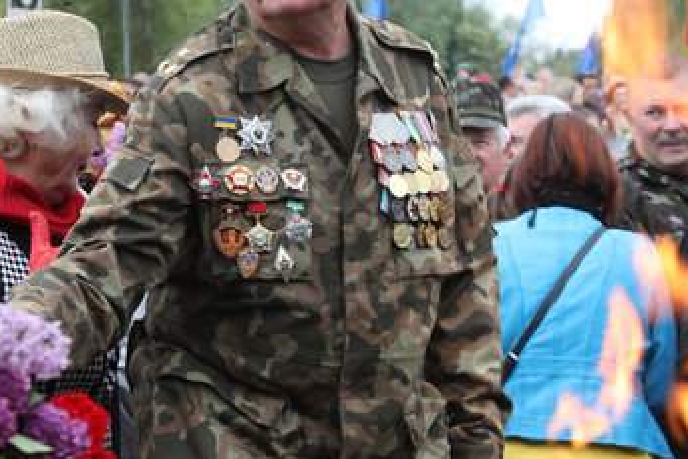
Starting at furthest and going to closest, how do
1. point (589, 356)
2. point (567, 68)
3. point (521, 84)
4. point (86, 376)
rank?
point (567, 68)
point (521, 84)
point (589, 356)
point (86, 376)

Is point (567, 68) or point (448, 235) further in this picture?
point (567, 68)

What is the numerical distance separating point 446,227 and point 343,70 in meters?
0.44

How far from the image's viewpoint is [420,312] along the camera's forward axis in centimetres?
459

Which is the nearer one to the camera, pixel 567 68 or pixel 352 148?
pixel 352 148

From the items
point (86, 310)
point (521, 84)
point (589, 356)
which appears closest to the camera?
point (86, 310)

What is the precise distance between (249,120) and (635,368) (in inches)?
106

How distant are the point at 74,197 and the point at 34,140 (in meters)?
0.20

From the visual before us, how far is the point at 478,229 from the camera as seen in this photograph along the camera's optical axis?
4.87 m

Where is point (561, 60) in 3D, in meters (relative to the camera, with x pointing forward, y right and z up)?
(75.93, 8.24, 6.40)

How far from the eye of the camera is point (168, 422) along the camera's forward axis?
4.41 metres

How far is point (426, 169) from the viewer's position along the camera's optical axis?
15.3 feet

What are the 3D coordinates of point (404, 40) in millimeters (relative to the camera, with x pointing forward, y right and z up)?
(4874, 147, 459)

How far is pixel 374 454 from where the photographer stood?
14.7 ft

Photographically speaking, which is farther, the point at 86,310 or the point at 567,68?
the point at 567,68

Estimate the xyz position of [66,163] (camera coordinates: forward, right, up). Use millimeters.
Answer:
(4839, -670, 158)

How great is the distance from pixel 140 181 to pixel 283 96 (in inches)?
17.8

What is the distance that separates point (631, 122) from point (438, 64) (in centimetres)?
426

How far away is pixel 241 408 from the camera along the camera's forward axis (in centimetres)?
440

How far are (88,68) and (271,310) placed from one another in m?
0.94

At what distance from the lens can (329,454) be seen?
4.48 metres

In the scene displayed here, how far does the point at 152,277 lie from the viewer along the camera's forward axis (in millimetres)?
4249

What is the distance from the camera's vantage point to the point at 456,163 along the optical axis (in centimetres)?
485
